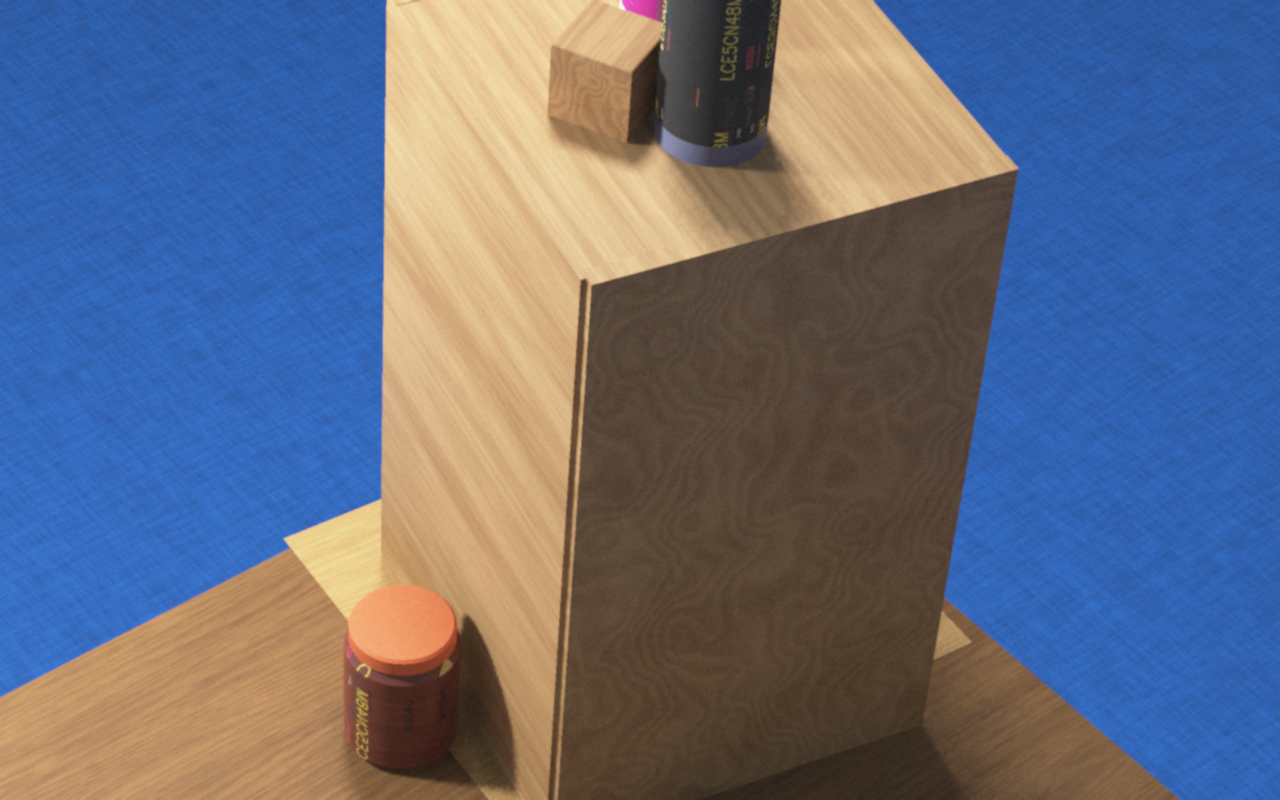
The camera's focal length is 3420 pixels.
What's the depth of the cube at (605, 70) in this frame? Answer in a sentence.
The z-distance from the camera to the cube at (605, 70) is 1.99 m.

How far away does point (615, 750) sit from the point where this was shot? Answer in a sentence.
The image puts point (615, 750) at a depth of 2.22 m.

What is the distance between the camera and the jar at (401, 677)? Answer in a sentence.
By my estimate, the jar at (401, 677) is 2.24 m from the camera.

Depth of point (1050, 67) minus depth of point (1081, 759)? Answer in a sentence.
Seen from the camera, point (1050, 67) lies further off than point (1081, 759) by about 2.02 m.

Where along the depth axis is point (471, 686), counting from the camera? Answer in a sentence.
Point (471, 686) is at a depth of 2.32 m.

